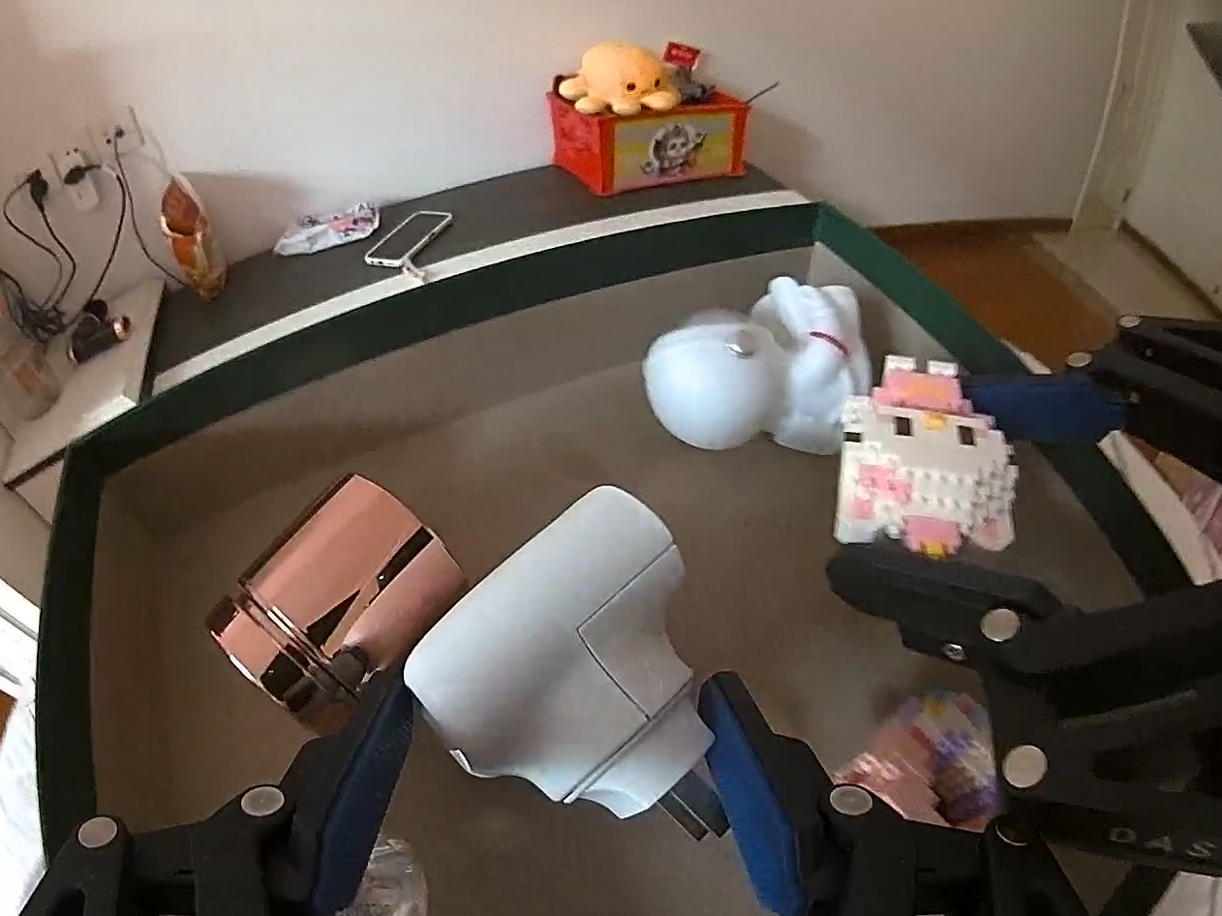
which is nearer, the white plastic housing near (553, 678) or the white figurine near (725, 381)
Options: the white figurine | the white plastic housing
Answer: the white plastic housing
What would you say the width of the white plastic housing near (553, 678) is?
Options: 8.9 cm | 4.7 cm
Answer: 4.7 cm
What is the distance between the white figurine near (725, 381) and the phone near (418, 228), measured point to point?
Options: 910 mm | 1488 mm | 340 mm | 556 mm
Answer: 910 mm
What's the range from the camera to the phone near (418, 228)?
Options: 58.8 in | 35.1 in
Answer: 35.1 in
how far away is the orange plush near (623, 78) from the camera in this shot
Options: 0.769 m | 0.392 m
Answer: 0.769 m
